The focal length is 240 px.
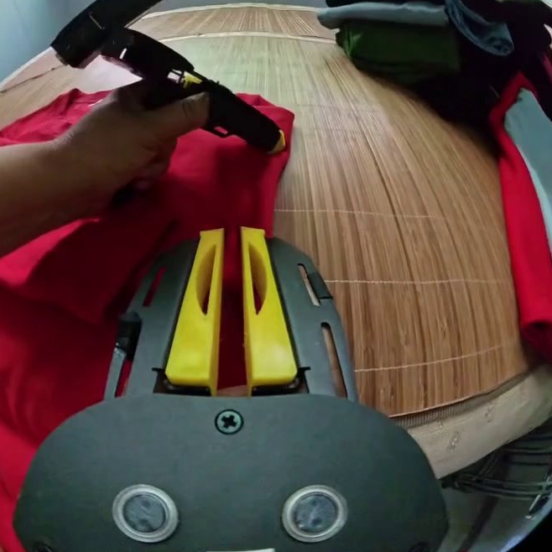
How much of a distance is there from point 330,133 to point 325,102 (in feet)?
0.333

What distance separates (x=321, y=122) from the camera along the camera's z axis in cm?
31.4

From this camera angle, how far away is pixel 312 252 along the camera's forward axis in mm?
224

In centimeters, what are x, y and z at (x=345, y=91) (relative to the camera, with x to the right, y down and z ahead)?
(15.3, -35.4, 36.5)

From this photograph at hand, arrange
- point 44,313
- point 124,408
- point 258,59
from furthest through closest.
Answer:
point 258,59 → point 44,313 → point 124,408

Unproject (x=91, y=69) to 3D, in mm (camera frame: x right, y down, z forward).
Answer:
(-530, -607, 367)

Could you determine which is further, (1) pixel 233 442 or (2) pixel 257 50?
(2) pixel 257 50

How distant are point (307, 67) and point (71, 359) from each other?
65.7 cm

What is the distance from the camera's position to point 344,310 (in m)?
0.205

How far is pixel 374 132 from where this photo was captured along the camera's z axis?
1.033ft

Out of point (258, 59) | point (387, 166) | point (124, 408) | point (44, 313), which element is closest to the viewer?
point (124, 408)

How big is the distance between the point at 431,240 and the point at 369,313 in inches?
4.93

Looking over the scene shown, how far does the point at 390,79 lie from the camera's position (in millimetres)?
428

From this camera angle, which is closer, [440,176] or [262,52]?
[440,176]

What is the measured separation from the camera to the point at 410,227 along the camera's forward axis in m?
0.247

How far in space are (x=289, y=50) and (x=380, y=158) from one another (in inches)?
18.03

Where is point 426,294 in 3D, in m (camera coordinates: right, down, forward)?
(0.154, 0.023, 0.217)

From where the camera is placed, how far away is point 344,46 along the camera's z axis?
0.448m

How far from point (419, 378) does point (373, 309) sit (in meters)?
0.080

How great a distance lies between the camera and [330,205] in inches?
9.80

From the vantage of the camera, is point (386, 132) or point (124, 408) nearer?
point (124, 408)

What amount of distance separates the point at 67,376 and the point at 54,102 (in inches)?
21.43

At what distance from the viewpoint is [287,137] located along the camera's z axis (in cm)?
26.9
